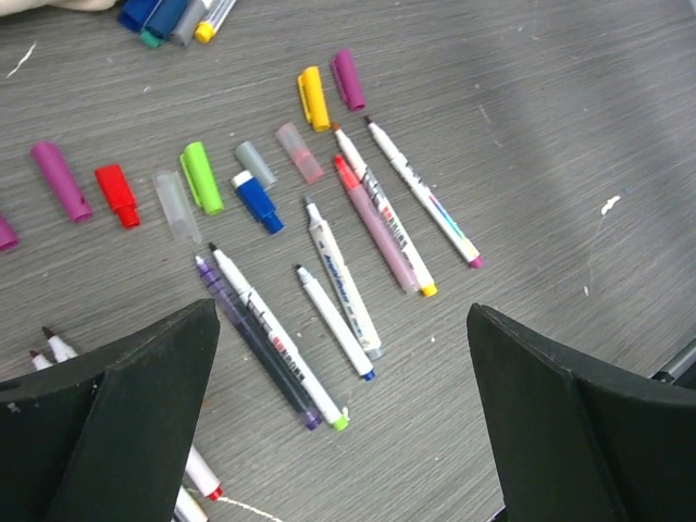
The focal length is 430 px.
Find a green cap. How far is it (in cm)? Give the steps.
Location: (194, 160)
Endpoints: (188, 145), (212, 214)
Span in pixels = sqrt((212 - 188)^2 + (214 - 145)^2) = 73 px
Real span ≈ 4.2 cm
Distance from the camera = focal length * real span / span in pixels = 430 * 4.2 / 73 = 24.7 cm
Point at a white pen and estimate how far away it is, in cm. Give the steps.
Location: (464, 247)
Endpoints: (364, 118), (480, 266)
Span in pixels = sqrt((480 - 364)^2 + (266 - 118)^2) = 188 px
Real span ≈ 13.5 cm
Distance from the camera = focal length * real span / span in pixels = 430 * 13.5 / 188 = 30.9 cm
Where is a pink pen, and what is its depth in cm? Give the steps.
Location: (381, 234)
Endpoints: (335, 156), (414, 292)
Span in pixels = sqrt((414 - 335)^2 + (292 - 156)^2) = 157 px
Real span ≈ 10.5 cm
Distance from the camera = focal length * real span / span in pixels = 430 * 10.5 / 157 = 28.8 cm
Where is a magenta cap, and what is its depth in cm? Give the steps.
Location: (47, 154)
Endpoints: (39, 142), (85, 219)
Span in pixels = sqrt((85 - 39)^2 + (219 - 142)^2) = 90 px
Real span ≈ 4.4 cm
Distance from the camera = focal length * real span / span in pixels = 430 * 4.4 / 90 = 21.0 cm
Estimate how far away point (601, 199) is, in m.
0.39
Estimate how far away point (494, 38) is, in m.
0.37
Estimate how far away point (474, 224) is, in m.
0.33
